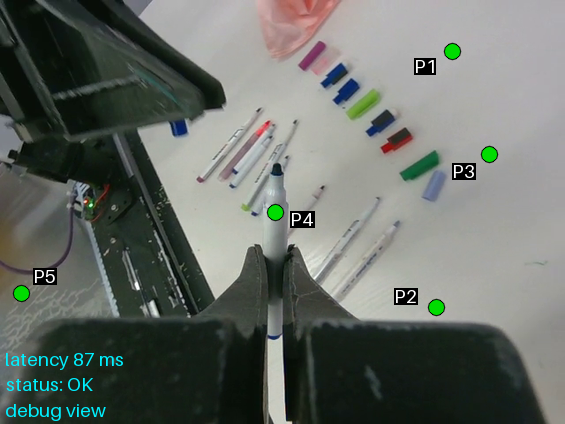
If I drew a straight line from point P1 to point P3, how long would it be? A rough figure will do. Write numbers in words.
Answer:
five inches
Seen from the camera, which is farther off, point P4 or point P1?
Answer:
point P1
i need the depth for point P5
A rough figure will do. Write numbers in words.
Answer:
twenty-five inches
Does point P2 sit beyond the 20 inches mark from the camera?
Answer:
no
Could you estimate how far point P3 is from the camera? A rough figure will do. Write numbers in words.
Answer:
thirteen inches
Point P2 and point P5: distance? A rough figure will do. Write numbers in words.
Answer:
twenty-eight inches
